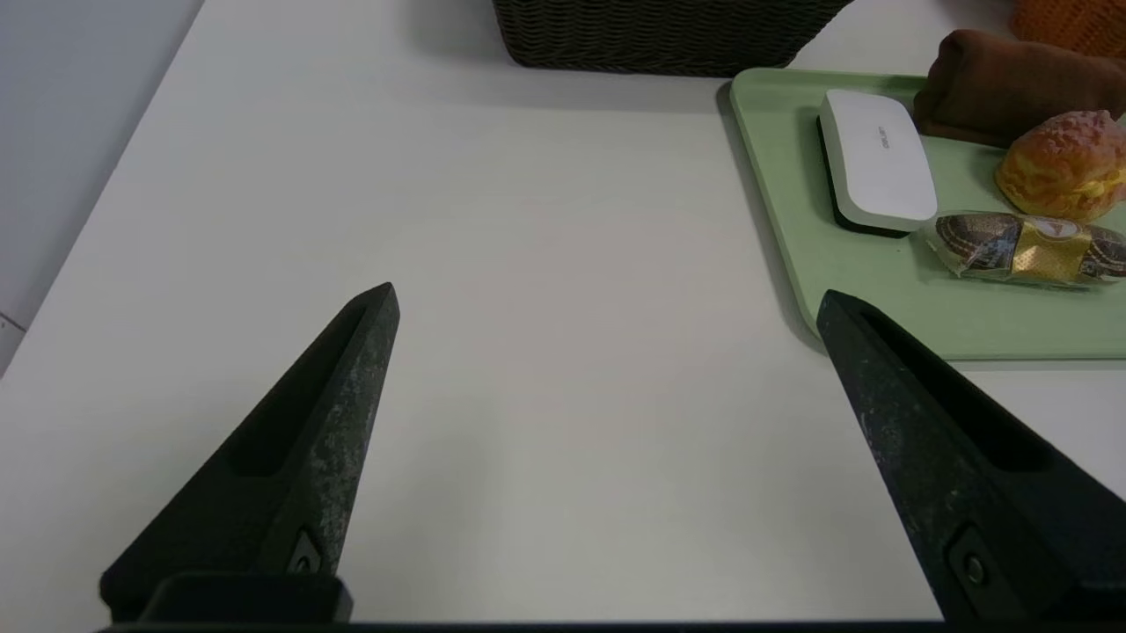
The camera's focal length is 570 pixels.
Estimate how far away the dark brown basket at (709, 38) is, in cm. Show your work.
Actual size ≈ 23.5 cm
Edges: (503, 38), (812, 38)
Size in the image = 812 − 503 = 309 px
Depth = focal length × actual size / size in the image = 570 × 23.5 / 309 = 43.3 cm
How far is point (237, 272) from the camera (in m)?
0.318
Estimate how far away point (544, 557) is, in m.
0.250
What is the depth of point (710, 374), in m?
0.306
